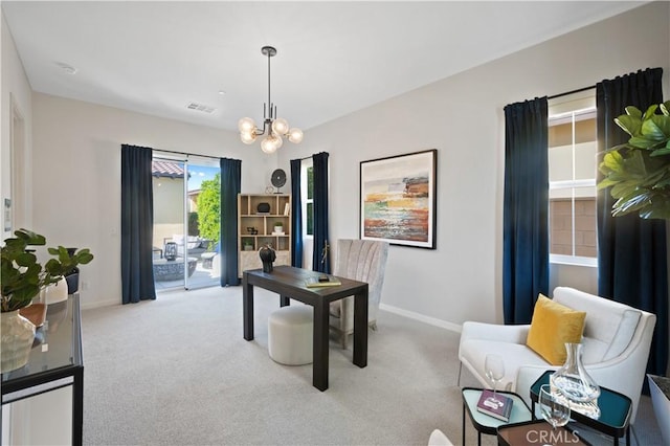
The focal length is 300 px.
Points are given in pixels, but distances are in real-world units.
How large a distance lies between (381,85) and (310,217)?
8.92 ft

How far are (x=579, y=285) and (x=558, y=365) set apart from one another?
3.61ft

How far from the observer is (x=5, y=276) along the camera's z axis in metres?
1.06

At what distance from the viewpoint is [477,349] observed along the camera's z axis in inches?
82.4

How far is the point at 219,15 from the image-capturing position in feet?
7.95

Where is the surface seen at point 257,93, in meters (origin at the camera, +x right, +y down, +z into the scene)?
(-1.04, -1.72, 3.96)

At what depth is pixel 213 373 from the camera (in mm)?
2516

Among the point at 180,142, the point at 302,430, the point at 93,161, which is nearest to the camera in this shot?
the point at 302,430

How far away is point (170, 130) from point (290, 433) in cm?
491

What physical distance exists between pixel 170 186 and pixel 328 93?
10.7ft

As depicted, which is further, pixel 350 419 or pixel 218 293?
pixel 218 293

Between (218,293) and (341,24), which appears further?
(218,293)

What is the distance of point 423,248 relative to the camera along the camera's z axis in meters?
3.71

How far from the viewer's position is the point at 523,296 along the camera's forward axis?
2.74 metres

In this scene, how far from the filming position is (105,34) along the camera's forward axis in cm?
267

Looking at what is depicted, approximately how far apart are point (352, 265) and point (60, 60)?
3.82 m

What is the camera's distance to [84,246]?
4.28 meters

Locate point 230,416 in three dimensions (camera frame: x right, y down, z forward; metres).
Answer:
(-0.70, 1.29, 1.99)

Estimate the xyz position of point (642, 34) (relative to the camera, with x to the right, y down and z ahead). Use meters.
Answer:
(2.35, -1.44, 2.28)

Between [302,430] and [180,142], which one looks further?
[180,142]

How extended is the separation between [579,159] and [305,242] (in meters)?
4.18

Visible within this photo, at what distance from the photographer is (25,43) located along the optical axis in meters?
2.84

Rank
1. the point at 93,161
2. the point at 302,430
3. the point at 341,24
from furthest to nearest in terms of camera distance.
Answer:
the point at 93,161
the point at 341,24
the point at 302,430
